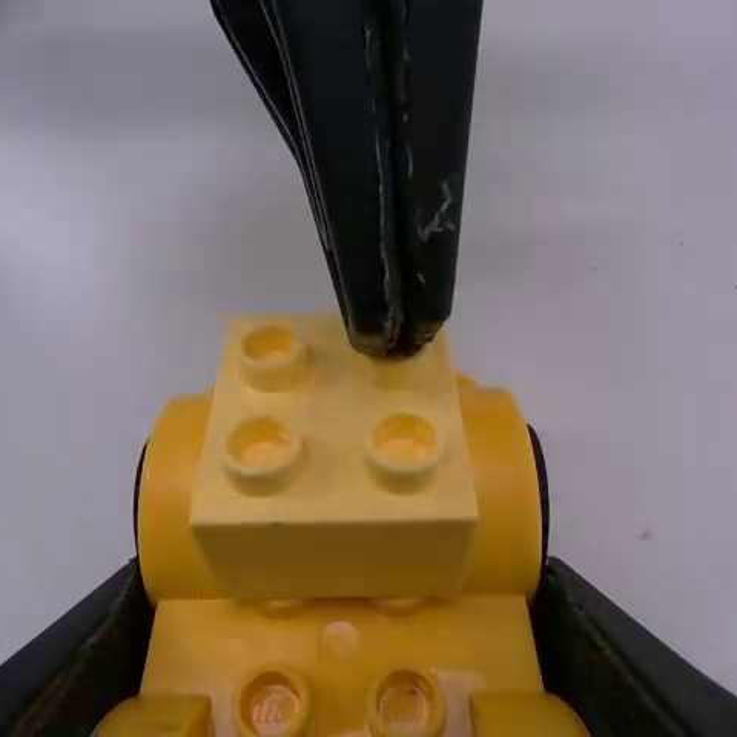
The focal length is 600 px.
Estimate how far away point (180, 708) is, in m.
0.074
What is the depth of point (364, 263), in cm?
6.4
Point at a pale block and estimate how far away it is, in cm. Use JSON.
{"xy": [335, 538], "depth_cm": 6.8}
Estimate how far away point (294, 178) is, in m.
0.190
